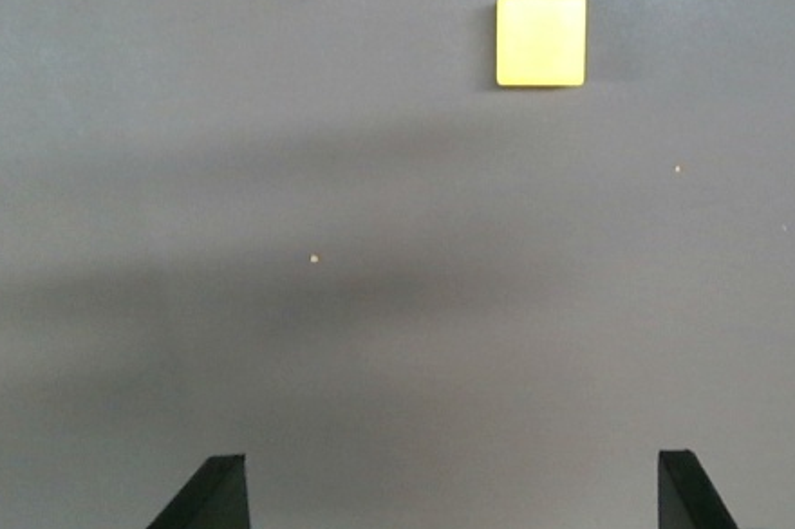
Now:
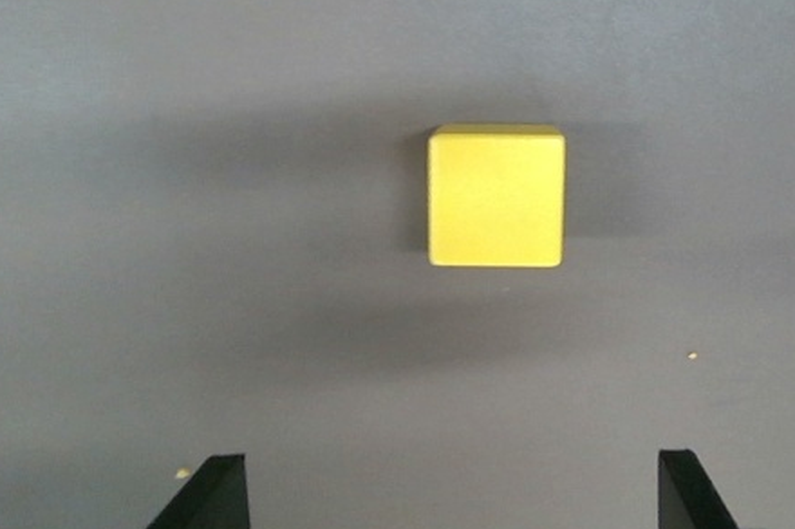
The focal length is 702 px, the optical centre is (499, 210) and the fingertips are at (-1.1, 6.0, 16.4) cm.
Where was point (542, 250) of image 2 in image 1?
[571, 74]
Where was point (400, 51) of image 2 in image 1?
out of view
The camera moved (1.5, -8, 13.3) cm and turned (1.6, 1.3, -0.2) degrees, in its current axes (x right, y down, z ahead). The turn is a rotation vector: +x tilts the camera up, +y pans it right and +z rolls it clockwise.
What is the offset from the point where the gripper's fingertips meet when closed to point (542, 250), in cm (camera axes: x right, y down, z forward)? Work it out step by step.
Match in image 1: (571, 74)
Lens distortion: small
Corrected for the turn = (571, 74) rotated by (-1.6, -1.3, 0.2) degrees = (555, 95)
Disparity in y = 95 - 250 = -155 px
Pixels from centre = 95 - 210 = -115 px
Depth = (focal length · move down - pixels from centre · move ahead) / disparity = (702 · (-8) - (-115) · 13.3) / (-155) = (-5616 - (-1529.5)) / (-155) = -4086.5 / (-155) = 26.4 cm
Right of the camera = (x - centre x) · depth / focal length = (542 - 499) · 26.4 / 702 = 1.6 cm
Down from the camera = (y - centre y) · depth / focal length = (250 - 210) · 26.4 / 702 = 1.5 cm
From the fingertips = (right, down, depth) - fingertips = (1.6, 1.5, 26.4) - (-1.1, 6.0, 16.4) = (2.7, -4.5, 10.0) cm
Is that point where the fingertips would close? no
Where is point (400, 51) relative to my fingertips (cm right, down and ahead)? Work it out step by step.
Match in image 1: out of view, so can't triangulate
Estimated depth ≈ 29.1 cm
Right of the camera = (x - centre x) · depth / focal length = (400 - 499) · 29.1 / 702 = -4.1 cm
Down from the camera = (y - centre y) · depth / focal length = (51 - 210) · 29.1 / 702 = -6.6 cm
From the fingertips = (right, down, depth) - fingertips = (-4.1, -6.6, 29.1) - (-1.1, 6.0, 16.4) = (-3.0, -12.6, 12.7) cm
Is that point where the fingertips would close? no
